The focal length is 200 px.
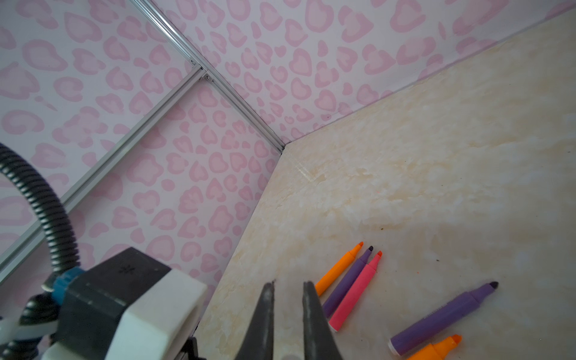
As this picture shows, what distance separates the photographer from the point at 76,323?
0.076 meters

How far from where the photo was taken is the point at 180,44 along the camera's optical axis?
2.169 ft

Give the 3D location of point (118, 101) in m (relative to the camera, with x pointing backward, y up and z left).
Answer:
(-0.556, 0.206, 0.465)

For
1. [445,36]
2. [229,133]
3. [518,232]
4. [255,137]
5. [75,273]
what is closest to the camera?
[75,273]

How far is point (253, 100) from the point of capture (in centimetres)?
76.4

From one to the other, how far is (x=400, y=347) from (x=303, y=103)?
626 millimetres

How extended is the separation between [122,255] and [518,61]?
54.2 centimetres

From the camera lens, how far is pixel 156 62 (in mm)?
629

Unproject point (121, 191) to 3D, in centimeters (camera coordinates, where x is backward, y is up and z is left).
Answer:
(-53.6, -2.7, 44.0)

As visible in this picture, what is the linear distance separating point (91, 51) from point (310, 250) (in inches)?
28.91

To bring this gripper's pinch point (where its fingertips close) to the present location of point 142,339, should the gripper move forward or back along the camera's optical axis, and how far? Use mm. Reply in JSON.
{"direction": "back", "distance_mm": 20}

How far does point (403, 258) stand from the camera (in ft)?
0.892

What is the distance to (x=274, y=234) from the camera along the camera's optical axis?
0.514 m

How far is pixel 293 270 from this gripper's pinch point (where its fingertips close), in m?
0.325

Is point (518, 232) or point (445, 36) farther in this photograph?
point (445, 36)

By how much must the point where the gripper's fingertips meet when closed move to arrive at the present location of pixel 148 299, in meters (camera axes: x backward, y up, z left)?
(0.012, 0.005, 0.055)

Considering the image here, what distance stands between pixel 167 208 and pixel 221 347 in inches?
14.83

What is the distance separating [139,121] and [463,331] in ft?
2.534

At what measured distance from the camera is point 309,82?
2.022 ft

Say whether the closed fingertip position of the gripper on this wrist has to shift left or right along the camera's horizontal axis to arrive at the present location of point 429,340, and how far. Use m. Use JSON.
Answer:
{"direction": "right", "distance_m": 0.151}

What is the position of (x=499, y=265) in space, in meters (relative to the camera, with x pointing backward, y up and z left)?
(-0.206, -0.081, -0.219)

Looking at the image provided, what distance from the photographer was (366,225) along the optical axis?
13.46 inches

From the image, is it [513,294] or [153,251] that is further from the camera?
[153,251]

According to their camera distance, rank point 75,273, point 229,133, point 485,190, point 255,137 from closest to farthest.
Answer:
point 75,273, point 485,190, point 229,133, point 255,137

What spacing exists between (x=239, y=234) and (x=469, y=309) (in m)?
0.638

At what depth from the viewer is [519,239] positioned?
20.7cm

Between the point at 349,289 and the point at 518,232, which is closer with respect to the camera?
the point at 518,232
